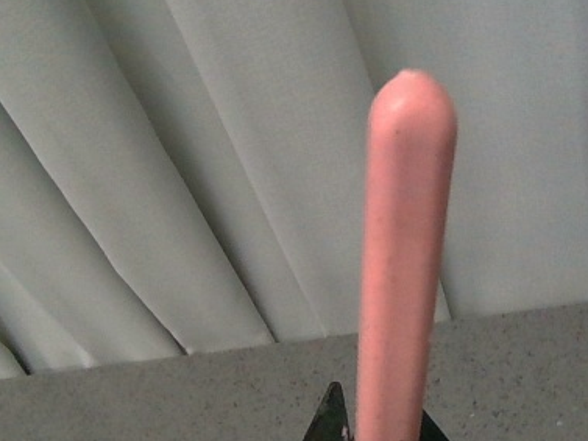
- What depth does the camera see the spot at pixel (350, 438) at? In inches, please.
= 3.2
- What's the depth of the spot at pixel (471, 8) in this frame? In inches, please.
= 13.0
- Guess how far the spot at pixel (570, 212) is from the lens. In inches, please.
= 14.9
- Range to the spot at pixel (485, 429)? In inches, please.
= 14.5
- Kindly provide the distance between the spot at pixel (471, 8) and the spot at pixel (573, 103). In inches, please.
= 2.9
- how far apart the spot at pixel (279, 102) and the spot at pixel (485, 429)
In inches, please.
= 9.1
